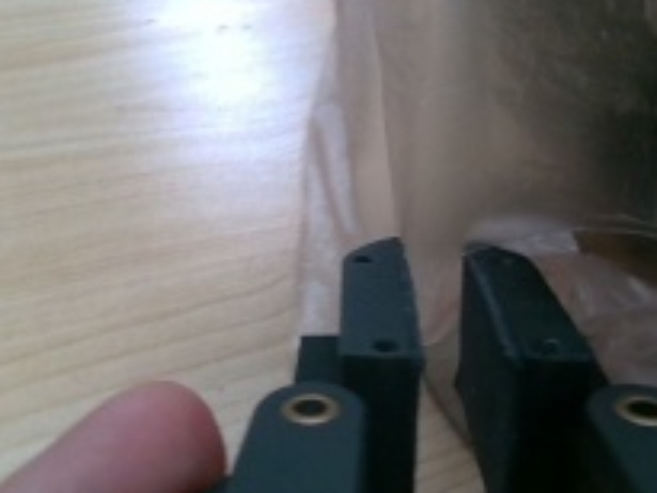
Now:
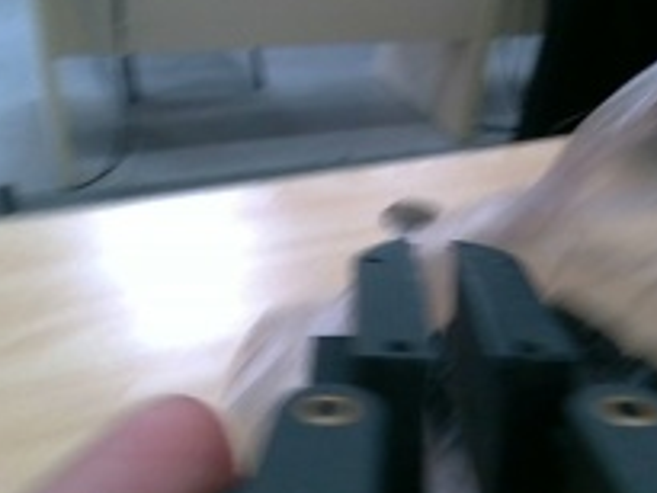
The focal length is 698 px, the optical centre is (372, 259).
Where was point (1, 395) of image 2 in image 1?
[2, 19]
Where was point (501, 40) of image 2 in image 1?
out of view
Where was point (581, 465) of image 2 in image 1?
on the gripper
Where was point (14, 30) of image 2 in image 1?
out of view
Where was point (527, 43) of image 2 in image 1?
out of view
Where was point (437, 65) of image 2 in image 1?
out of view
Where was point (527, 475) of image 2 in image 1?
on the gripper
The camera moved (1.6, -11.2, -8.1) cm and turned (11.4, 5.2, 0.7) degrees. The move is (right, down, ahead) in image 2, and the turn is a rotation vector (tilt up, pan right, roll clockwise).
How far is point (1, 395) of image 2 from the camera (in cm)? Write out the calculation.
In image 1: (2, 19)
Lens distortion: small
Corrected for the turn = (2, 19) rotated by (-11.4, -5.2, -0.7) degrees = (-65, 163)
Shift in y = 163 - 395 = -232 px
Pixels from centre = 163 - 259 = -96 px
Depth = (focal length * move down - pixels from centre * move ahead) / shift = (698 * (-11.2) - (-96) * (-8.1)) / (-232) = (-7817.6 - 777.6) / (-232) = -8595.2 / (-232) = 37.0 cm
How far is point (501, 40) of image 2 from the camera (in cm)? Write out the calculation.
In image 1: out of view, so can't triangulate
Estimated depth ≈ 206.1 cm
